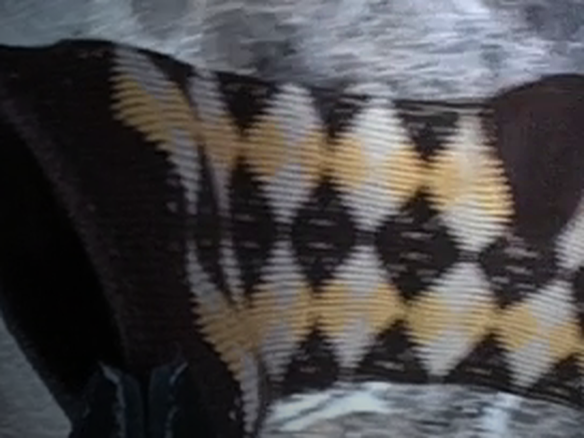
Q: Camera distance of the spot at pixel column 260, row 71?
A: 7.5 inches
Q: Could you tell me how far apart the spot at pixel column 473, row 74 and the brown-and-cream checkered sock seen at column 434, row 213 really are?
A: 1.5 inches
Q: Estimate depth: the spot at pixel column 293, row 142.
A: 7.5 inches
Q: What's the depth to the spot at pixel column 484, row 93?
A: 7.7 inches
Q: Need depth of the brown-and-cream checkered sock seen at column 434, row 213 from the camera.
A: 7.7 inches
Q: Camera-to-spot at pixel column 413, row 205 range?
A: 7.7 inches
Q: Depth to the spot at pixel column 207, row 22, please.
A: 7.3 inches
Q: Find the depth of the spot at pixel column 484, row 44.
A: 7.6 inches
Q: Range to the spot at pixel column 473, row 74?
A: 7.7 inches
